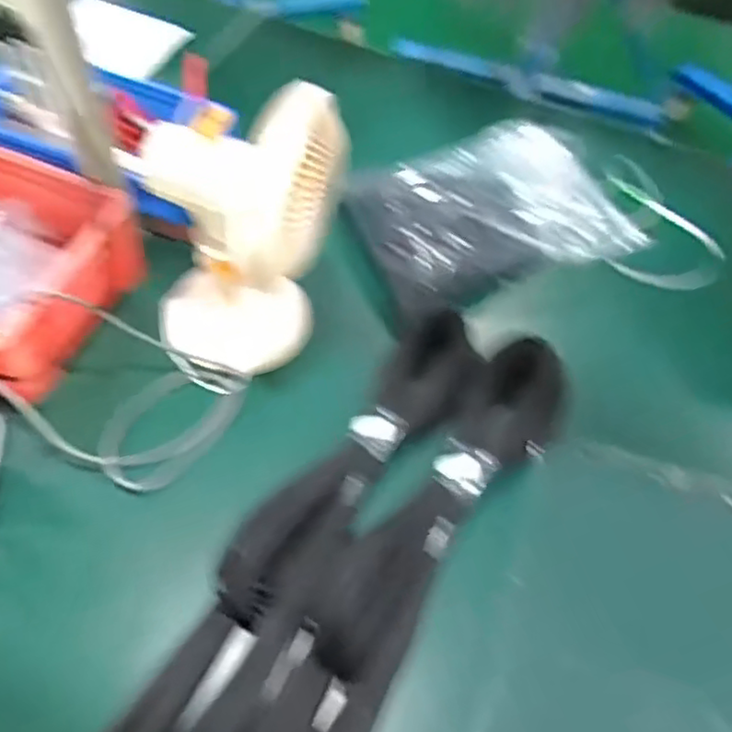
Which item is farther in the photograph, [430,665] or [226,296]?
[226,296]

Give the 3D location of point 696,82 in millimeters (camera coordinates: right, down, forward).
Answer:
(996, -855, 2087)

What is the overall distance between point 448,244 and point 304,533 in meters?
0.429

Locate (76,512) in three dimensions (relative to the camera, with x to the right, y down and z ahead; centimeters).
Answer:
(-32.6, 16.5, 78.1)

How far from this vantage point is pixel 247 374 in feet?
2.770

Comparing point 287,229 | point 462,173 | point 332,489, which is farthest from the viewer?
point 462,173

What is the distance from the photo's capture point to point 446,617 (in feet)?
2.275

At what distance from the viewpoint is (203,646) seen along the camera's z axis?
0.663 meters

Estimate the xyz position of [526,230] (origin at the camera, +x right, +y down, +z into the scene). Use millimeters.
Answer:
(226, -191, 976)

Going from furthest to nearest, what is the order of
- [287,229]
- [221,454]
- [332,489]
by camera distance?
[221,454]
[332,489]
[287,229]

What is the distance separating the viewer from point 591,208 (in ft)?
3.078

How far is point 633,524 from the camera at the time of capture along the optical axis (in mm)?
812

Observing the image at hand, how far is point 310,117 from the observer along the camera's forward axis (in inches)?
25.61

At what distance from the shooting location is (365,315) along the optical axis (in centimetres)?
94.2

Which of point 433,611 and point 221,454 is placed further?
point 221,454

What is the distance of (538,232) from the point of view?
0.963 metres

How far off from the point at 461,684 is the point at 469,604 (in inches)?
2.96

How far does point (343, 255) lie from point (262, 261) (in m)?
0.302

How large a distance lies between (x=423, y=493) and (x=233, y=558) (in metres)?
0.205

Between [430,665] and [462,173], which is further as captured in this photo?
[462,173]

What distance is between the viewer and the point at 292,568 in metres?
0.686

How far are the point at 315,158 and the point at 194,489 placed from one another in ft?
1.328

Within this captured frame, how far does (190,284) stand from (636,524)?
24.24 inches
